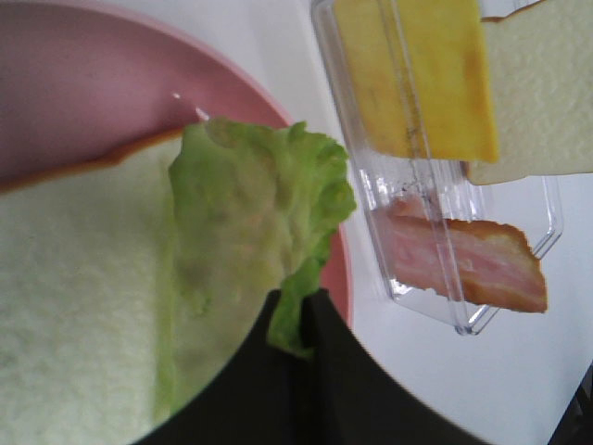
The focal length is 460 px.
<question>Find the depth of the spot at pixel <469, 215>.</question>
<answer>About 32.8 cm.</answer>
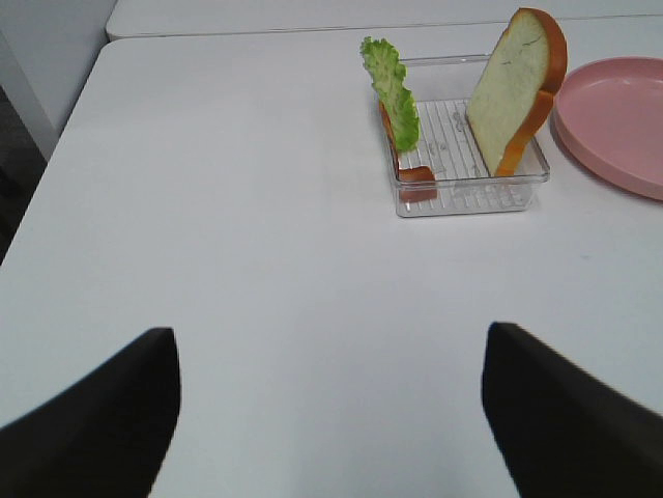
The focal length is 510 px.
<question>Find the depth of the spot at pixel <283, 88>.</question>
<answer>About 60.5 cm.</answer>
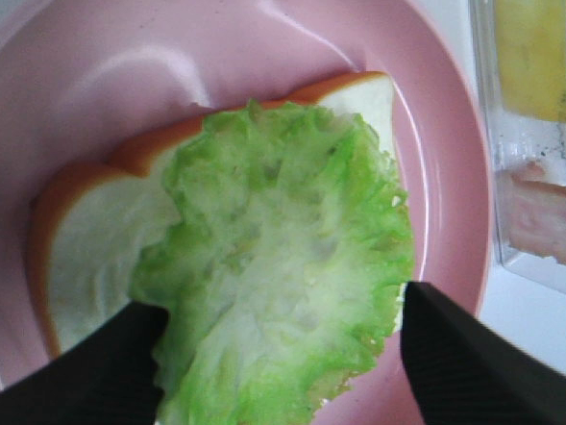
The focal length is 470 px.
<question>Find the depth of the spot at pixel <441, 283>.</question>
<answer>About 22.2 cm.</answer>
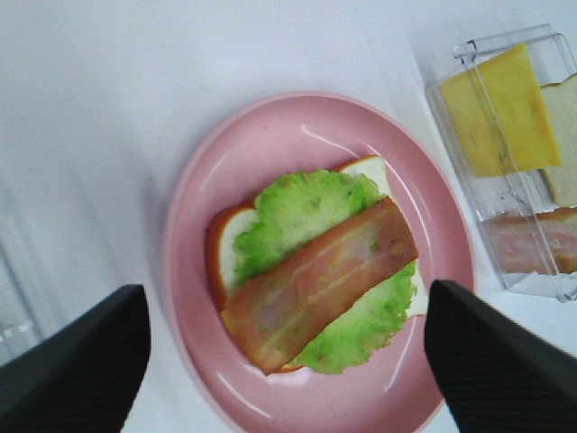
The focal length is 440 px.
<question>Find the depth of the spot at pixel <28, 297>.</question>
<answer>About 20.9 cm.</answer>
